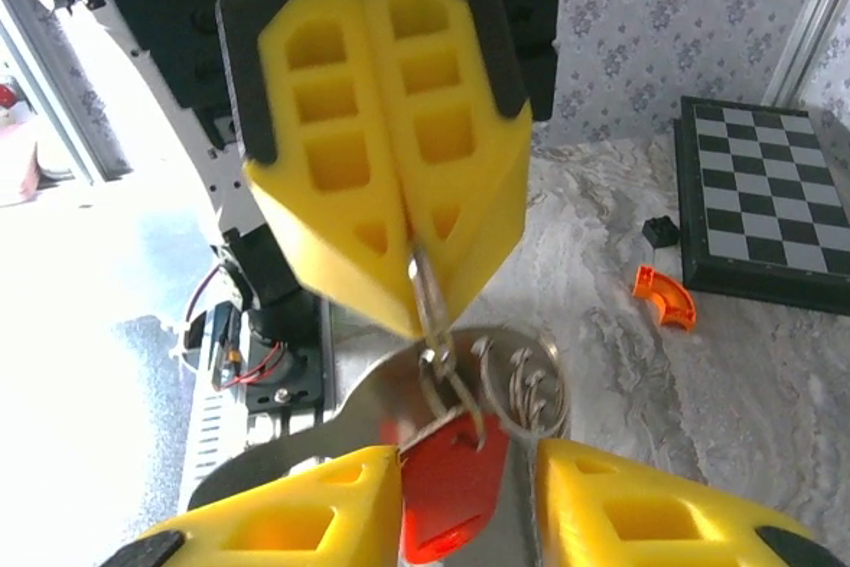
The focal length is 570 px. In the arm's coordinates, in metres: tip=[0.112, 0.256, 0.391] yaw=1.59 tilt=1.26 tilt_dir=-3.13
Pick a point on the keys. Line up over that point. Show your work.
Keys: at (461, 485)
Going straight down, the gripper lands at: (468, 502)
Offset right in the picture ≈ -0.001 m
Offset up in the picture ≈ 0.003 m
Picture right, in the arm's axes = (cos(yaw), sin(yaw)) = (cos(1.59), sin(1.59)) = (-0.019, 1.000)
Picture up, in the arm's axes = (-sin(yaw), cos(yaw)) = (-1.000, -0.019)
Move = offset right × picture right + offset up × picture up = -0.001 × (-0.019, 1.000) + 0.003 × (-1.000, -0.019) = (-0.003, -0.001) m
Goal = tip + move = (0.112, 0.256) + (-0.003, -0.001) = (0.109, 0.255) m
Length of the move = √((-0.003)² + (-0.001)²) = 0.003 m
Already lined up (within 0.02 m)? 0.003 < 0.02, so yes
